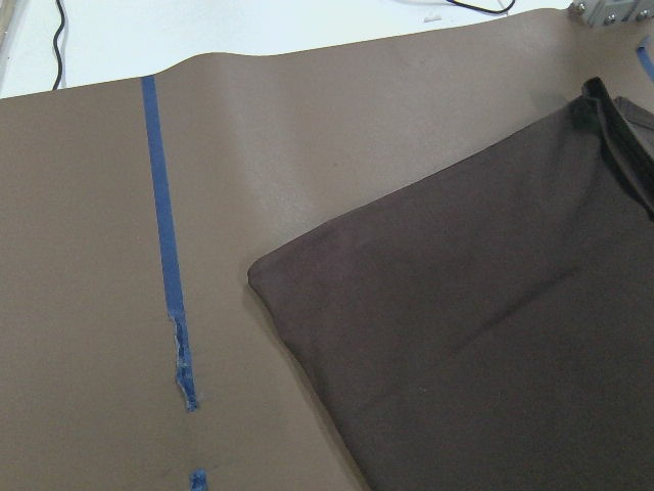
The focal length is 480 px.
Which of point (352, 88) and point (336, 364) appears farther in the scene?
point (352, 88)

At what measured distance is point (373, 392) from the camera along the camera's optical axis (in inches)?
10.52

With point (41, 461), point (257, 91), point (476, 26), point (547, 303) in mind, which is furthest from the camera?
point (476, 26)

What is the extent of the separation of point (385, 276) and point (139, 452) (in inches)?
6.69

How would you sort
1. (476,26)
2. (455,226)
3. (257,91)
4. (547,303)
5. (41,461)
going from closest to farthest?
(41,461) < (547,303) < (455,226) < (257,91) < (476,26)

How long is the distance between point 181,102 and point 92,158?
0.08 meters

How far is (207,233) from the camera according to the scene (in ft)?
1.01

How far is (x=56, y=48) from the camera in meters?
0.53

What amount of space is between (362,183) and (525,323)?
0.14 m

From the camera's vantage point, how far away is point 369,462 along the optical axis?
0.823 ft

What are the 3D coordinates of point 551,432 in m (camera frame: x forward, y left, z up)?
(0.260, -0.123, -0.101)

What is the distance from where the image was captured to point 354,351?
277mm

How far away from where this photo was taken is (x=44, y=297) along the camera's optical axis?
28.7cm

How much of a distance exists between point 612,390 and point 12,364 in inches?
13.46

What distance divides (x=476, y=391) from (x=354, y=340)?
75 millimetres

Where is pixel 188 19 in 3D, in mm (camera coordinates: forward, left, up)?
(557, 163, 268)

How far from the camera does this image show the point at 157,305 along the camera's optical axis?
0.29m

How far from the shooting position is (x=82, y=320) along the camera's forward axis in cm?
28.1

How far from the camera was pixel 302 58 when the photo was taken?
38.4 centimetres

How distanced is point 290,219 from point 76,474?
186 millimetres

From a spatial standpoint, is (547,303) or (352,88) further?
(352,88)

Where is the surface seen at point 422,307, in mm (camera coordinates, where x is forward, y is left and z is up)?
(291, -58, -36)
